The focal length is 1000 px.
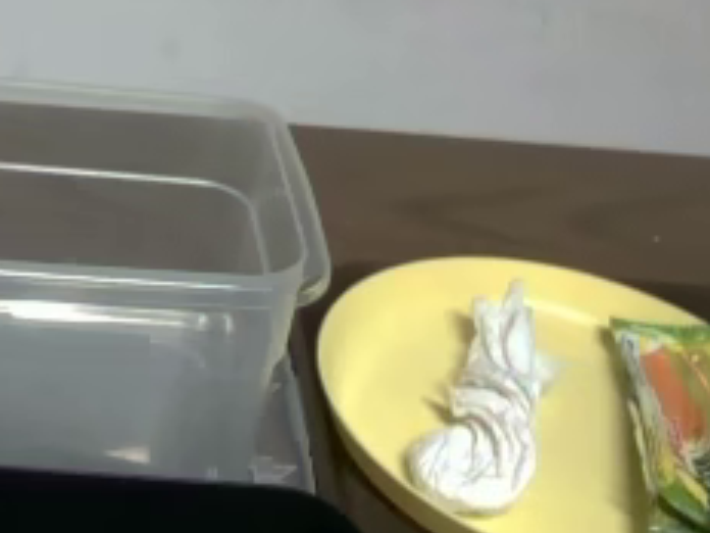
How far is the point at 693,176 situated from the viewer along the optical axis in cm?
64.5

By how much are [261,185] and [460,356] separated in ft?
0.42

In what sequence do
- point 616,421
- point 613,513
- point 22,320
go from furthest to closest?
point 616,421, point 613,513, point 22,320

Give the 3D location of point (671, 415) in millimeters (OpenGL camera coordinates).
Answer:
(113, -55, -393)

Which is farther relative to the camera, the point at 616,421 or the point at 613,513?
the point at 616,421

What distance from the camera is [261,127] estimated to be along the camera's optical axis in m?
0.35

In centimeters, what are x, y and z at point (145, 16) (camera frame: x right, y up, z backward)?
(-11.9, 14.2, -55.5)

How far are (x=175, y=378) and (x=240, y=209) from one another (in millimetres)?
103

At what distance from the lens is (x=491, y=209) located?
0.55m

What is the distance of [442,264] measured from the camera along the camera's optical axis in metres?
0.45

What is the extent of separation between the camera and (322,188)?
0.54 m

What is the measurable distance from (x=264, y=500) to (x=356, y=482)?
0.07 m

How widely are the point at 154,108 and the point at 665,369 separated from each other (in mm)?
222

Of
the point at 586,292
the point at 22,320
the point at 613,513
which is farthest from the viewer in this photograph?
the point at 586,292

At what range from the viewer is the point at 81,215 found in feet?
1.22

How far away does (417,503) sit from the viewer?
0.33 metres

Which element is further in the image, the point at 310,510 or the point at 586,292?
the point at 586,292

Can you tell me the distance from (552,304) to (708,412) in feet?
0.27

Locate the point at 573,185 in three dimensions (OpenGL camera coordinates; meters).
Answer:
(0.120, 0.046, -0.601)

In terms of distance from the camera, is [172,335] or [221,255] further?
[221,255]

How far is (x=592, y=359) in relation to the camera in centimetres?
43.8

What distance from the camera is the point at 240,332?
0.27 m

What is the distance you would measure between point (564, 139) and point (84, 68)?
0.30 meters
